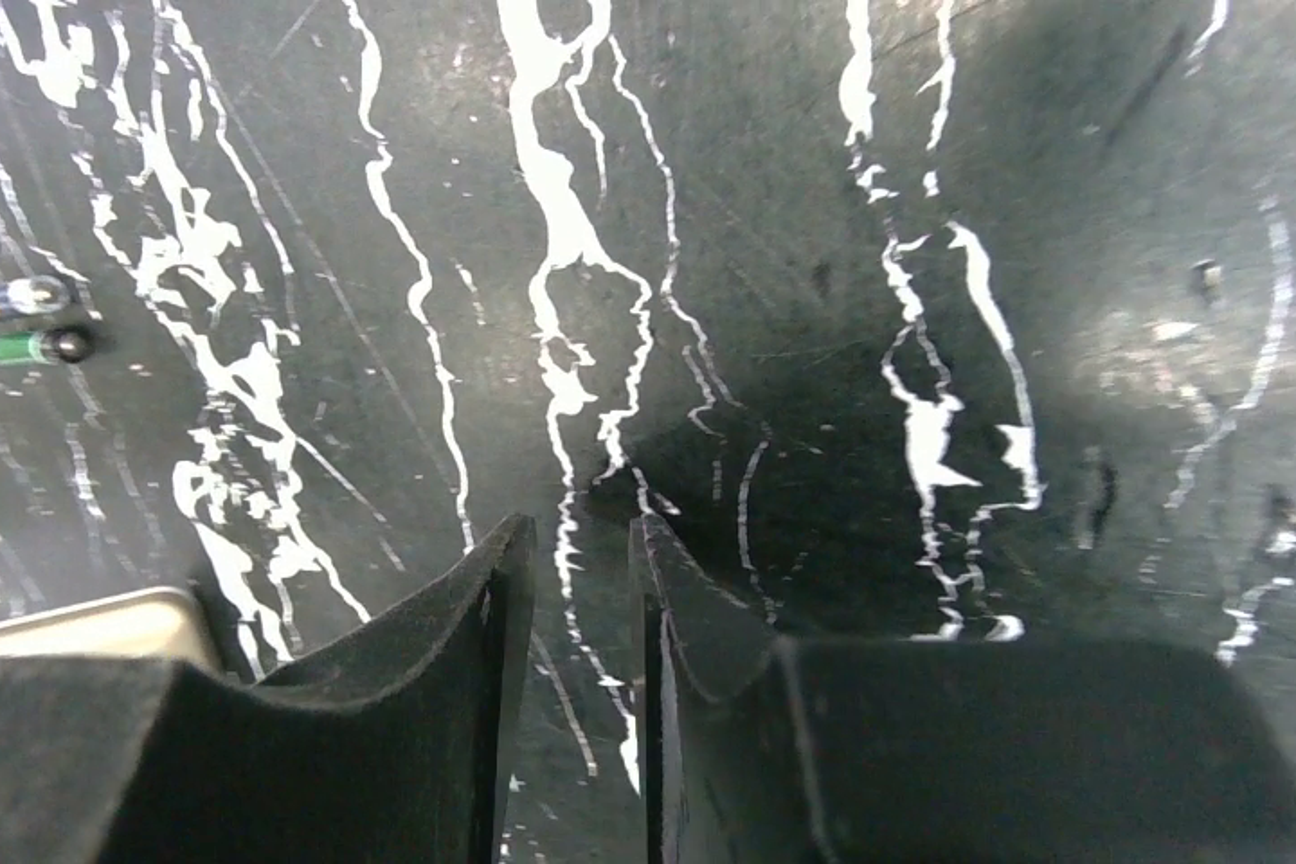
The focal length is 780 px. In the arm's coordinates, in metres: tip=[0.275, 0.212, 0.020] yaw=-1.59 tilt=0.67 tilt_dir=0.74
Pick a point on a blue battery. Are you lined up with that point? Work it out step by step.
Blue battery: at (36, 296)
Where the gripper would land, going straight down: (599, 512)
Error right in the picture ≈ -0.166 m
Error up in the picture ≈ 0.029 m
Picture right, in the arm's axes = (cos(yaw), sin(yaw)) = (cos(-1.59), sin(-1.59)) = (-0.019, -1.000)
Picture up, in the arm's axes = (-sin(yaw), cos(yaw)) = (1.000, -0.019)
Move = error right × picture right + error up × picture up = -0.166 × (-0.019, -1.000) + 0.029 × (1.000, -0.019) = (0.032, 0.165) m
Target = tip + move = (0.275, 0.212) + (0.032, 0.165) = (0.307, 0.377) m
Distance to move = √(0.032² + 0.165²) = 0.168 m
Lined up (within 0.02 m)? 0.168 ≥ 0.02, so no
